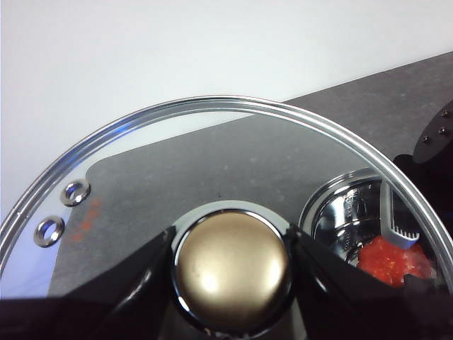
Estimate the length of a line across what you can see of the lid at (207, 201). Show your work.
Real span ≈ 21.9 cm
Edges: (18, 201), (426, 201)
Span in the image = 426 - 18 = 408 px
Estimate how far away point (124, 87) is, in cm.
74.3
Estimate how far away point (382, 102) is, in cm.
76.0
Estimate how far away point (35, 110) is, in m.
0.738
